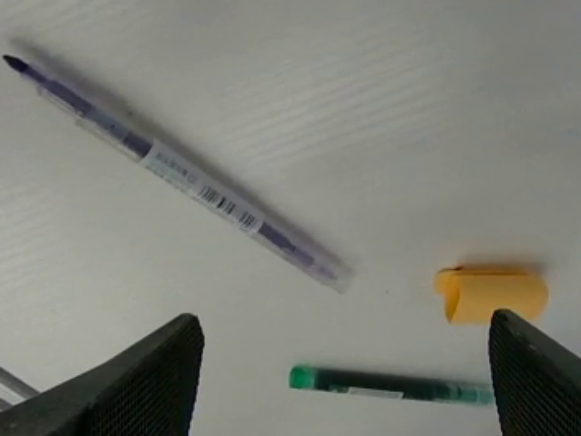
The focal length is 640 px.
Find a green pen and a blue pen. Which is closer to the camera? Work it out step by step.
Green pen: pixel (306, 377), depth ≈ 31.2 cm
Blue pen: pixel (153, 153), depth ≈ 19.7 cm
Comparison: 19.7 < 31.2
Closer to the camera: blue pen
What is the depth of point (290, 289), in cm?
26.6
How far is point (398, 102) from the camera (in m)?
0.20
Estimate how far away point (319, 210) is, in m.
0.23
